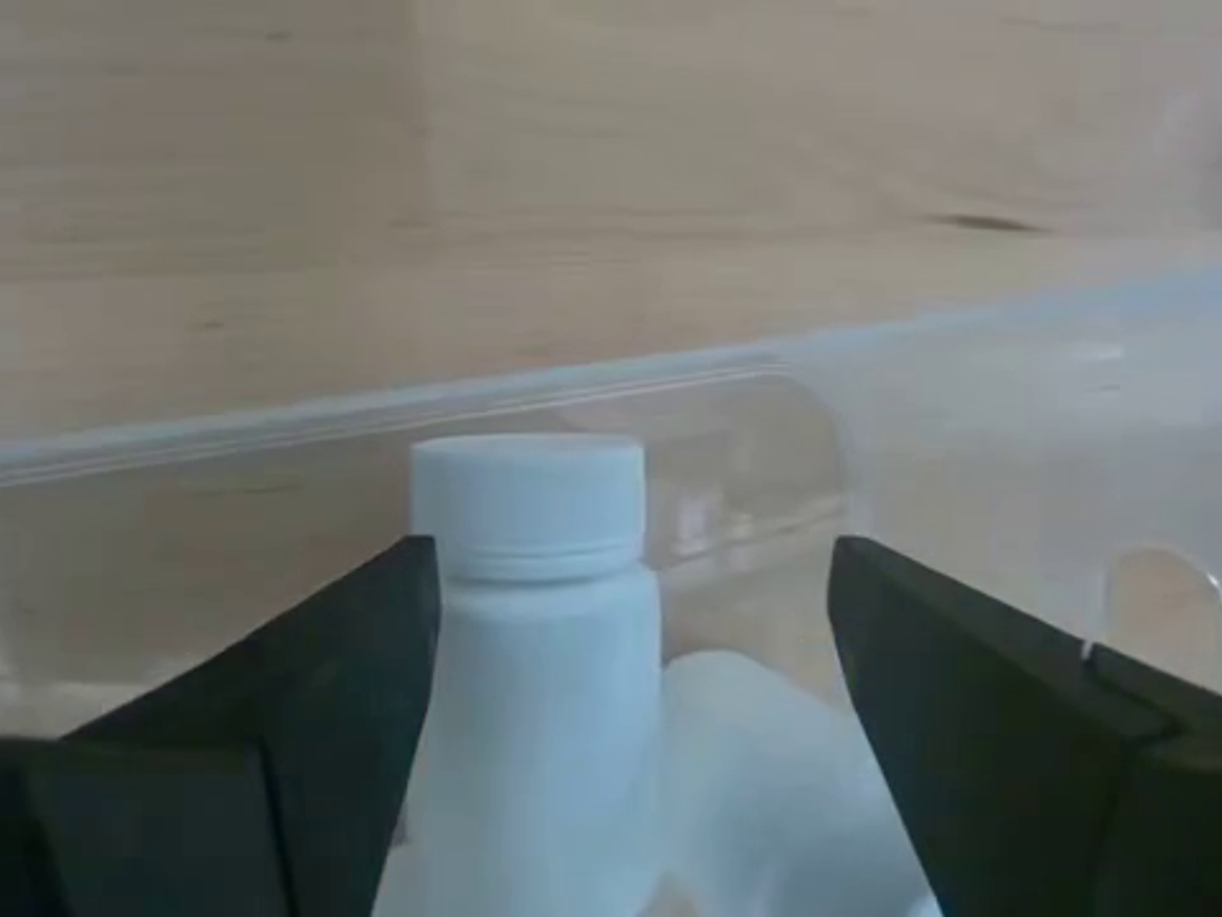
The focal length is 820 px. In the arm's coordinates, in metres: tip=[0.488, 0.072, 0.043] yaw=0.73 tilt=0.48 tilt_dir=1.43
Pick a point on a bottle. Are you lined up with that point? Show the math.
Bottle: at (535, 765)
Going straight down, the gripper lands at: (601, 579)
Gap right in the image ≈ -0.009 m
Gap up in the image ≈ -0.025 m
Image right, in the arm's axes = (cos(yaw), sin(yaw)) = (cos(0.73), sin(0.73)) = (0.745, 0.667)
Image up, in the arm's axes = (-sin(yaw), cos(yaw)) = (-0.667, 0.745)
Move = gap right * image right + gap up * image up = -0.009 * (0.745, 0.667) + (-0.025) * (-0.667, 0.745) = (0.010, -0.025) m
New position = tip + move = (0.488, 0.072) + (0.010, -0.025) = (0.498, 0.047) m
Length of the move = sqrt(0.010^2 + (-0.025)^2) = 0.027 m
Lined up (within 0.02 m)? 0.027 >= 0.02, so no
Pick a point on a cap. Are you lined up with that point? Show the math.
Cap: at (530, 497)
Going straight down, the gripper lands at: (601, 579)
Gap right in the image ≈ -0.010 m
Gap up in the image ≈ 0.011 m
Image right, in the arm's axes = (cos(yaw), sin(yaw)) = (cos(0.73), sin(0.73)) = (0.745, 0.667)
Image up, in the arm's axes = (-sin(yaw), cos(yaw)) = (-0.667, 0.745)
Move = gap right * image right + gap up * image up = -0.010 * (0.745, 0.667) + 0.011 * (-0.667, 0.745) = (-0.015, 0.002) m
New position = tip + move = (0.488, 0.072) + (-0.015, 0.002) = (0.473, 0.074) m
Length of the move = sqrt((-0.015)^2 + 0.002^2) = 0.015 m
Lined up (within 0.02 m)? 0.015 < 0.02, so yes
